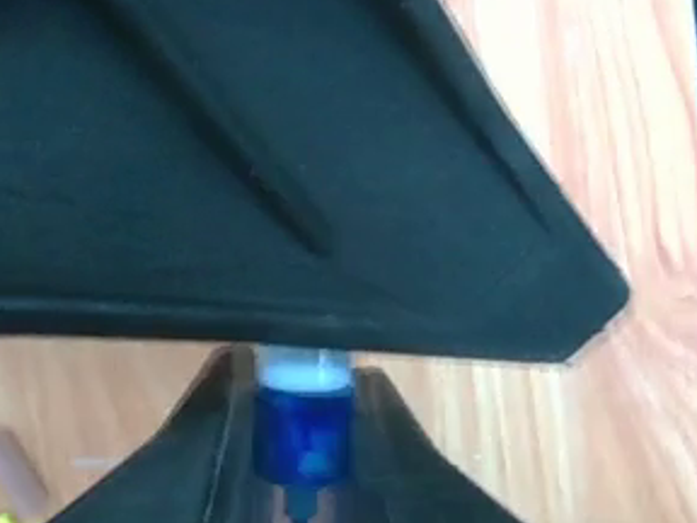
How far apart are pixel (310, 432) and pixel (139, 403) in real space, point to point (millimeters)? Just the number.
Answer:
241
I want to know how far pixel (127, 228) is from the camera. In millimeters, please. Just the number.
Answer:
101
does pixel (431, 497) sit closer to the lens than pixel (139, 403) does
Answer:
yes
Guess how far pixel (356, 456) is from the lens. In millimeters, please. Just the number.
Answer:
111
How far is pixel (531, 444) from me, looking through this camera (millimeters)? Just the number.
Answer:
342
